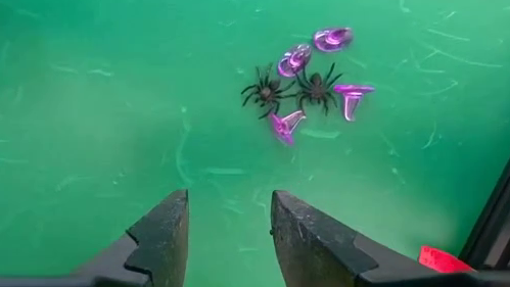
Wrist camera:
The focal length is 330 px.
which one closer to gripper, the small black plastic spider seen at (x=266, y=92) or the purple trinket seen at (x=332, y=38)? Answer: The small black plastic spider
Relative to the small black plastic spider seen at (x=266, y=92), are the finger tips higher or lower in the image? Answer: Lower
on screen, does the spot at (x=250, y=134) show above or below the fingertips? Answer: Above
